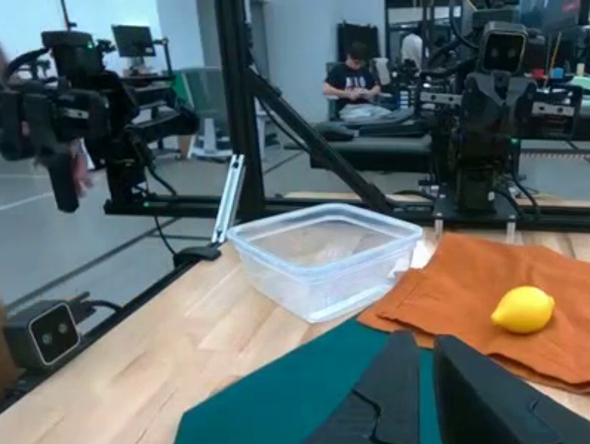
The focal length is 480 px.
Panning which way, right or left, would be a mistake if you want the toy fruit near (x=522, y=314) centred in the shot?
[A] left [B] right
=> [A] left
Would panning the wrist camera slightly left bring the toy fruit near (x=522, y=314) nearer the image centre?
[A] no [B] yes
=> [A] no
